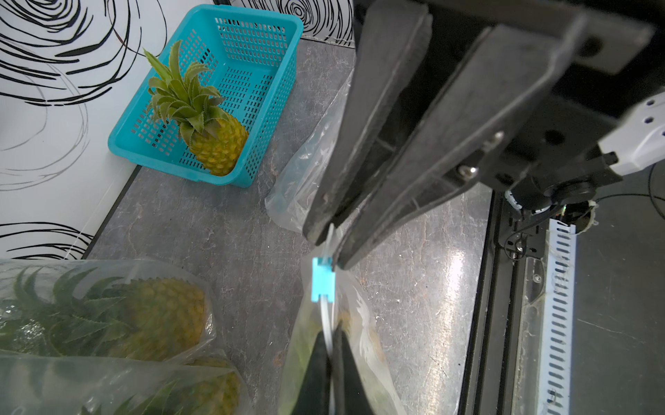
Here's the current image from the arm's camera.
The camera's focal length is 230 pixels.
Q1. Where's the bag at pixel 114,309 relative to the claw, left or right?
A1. left

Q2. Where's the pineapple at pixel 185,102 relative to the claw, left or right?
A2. left

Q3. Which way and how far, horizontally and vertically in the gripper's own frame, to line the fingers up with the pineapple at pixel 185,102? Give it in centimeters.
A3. 19.9 to the left, 6.7 up

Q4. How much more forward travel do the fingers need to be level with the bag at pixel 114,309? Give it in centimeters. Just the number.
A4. 11.3

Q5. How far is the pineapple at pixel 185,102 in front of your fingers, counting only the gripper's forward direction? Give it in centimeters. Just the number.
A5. 28.5

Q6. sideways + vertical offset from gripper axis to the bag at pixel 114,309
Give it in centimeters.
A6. 23.0 to the left, 11.2 down

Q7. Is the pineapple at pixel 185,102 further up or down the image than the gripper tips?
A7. up

